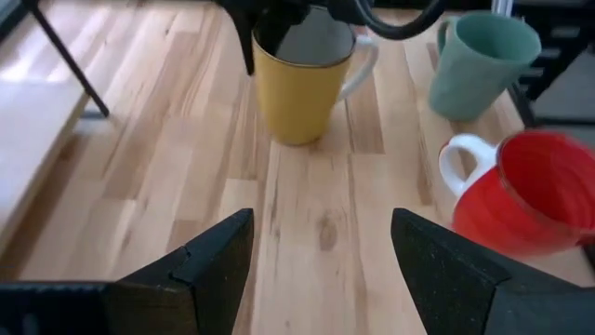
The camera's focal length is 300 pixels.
Q1. The distance from the gripper fingertips to the red mug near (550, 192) is what, in centimetres? Digits only.
A1. 25.6

Q2. If the gripper were to line up with the white handle near (468, 142), would it shift left or right?
A2. right

Q3. If I'm looking through this camera, how far away is the white handle near (468, 142), in centimetres? Digits only.
A3. 25.0

